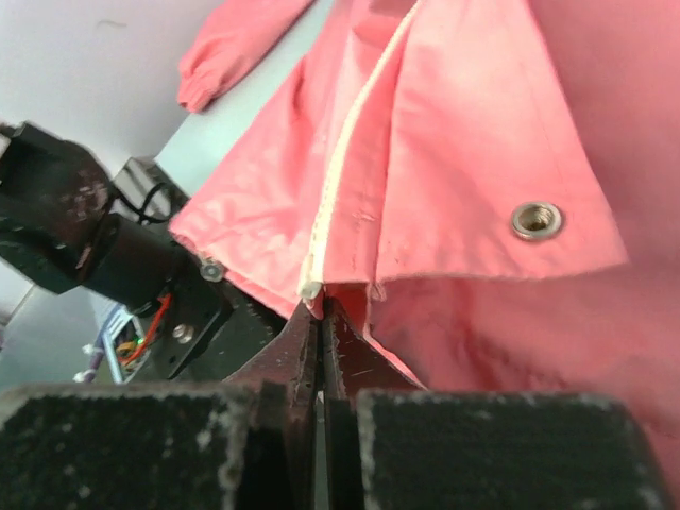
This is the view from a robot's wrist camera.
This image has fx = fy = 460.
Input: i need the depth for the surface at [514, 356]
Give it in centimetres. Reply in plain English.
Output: 18.3 centimeters.
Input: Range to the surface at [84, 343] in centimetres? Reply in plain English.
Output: That's 42.4 centimeters.
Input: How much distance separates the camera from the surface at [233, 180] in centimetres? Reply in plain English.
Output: Around 33.4 centimeters.
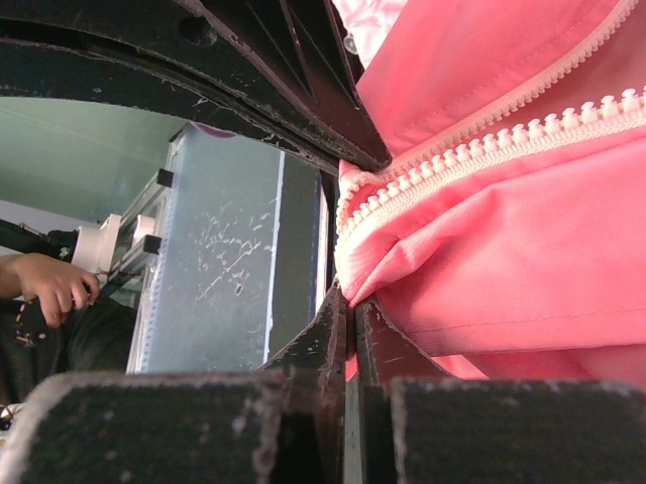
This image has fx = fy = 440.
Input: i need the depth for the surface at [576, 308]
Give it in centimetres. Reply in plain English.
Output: 10.7 centimeters.
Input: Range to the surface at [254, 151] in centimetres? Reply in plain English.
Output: That's 49.0 centimeters.
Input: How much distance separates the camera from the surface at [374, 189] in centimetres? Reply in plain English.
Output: Around 15.4 centimeters.
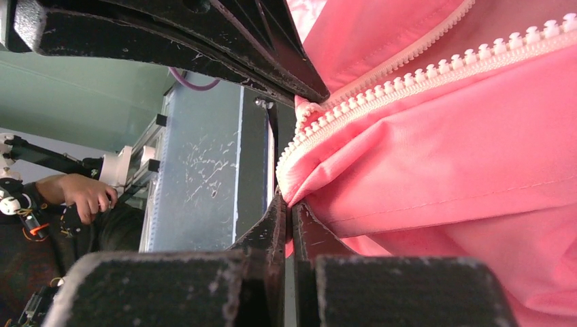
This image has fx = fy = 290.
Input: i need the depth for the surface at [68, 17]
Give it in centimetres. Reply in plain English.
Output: 8.9 centimeters.
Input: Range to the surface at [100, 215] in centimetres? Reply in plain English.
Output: That's 90.0 centimeters.
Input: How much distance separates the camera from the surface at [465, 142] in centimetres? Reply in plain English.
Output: Around 10.8 centimeters.
